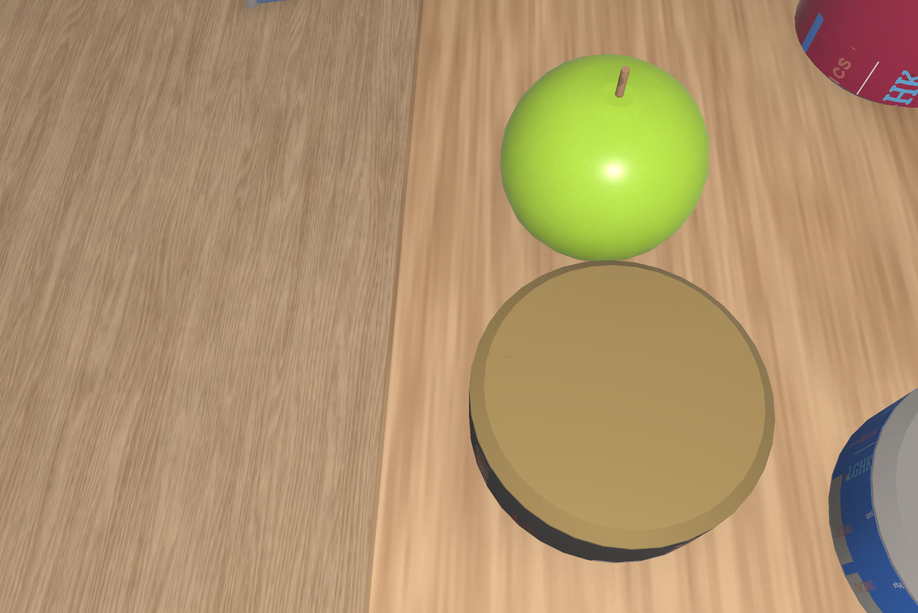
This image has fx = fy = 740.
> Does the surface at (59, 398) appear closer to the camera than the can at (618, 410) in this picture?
no
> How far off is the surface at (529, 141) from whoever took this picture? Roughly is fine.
22 centimetres
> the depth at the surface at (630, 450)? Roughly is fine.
20 centimetres
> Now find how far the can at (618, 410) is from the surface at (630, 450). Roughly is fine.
1 centimetre
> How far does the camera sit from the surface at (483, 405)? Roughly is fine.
20 centimetres
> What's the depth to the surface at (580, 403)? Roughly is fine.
20 centimetres
